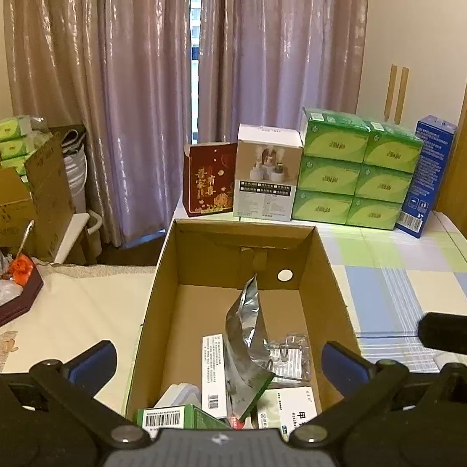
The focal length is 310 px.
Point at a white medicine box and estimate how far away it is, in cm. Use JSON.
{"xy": [269, 152], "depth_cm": 59.4}
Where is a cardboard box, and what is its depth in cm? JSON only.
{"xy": [208, 261], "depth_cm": 48.9}
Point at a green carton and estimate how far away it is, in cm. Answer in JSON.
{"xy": [334, 135], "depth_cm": 55.2}
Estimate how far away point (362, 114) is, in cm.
125.2
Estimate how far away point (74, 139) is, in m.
1.25
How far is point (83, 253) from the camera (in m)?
1.39
